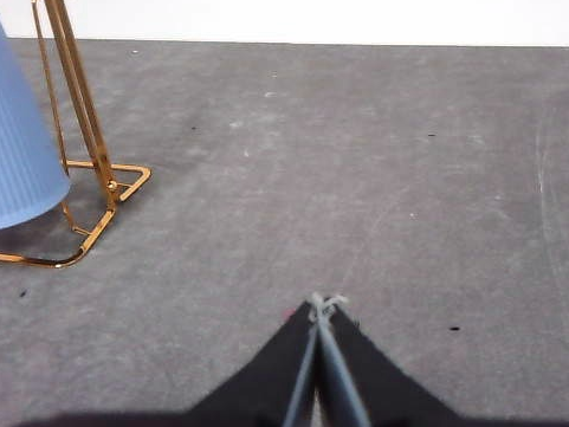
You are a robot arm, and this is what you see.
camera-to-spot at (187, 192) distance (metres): 0.415
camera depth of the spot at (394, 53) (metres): 0.683
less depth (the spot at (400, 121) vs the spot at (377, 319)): spot at (377, 319)
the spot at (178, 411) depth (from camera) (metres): 0.250
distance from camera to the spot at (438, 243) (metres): 0.345
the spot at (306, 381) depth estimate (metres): 0.104
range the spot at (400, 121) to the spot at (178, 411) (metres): 0.352
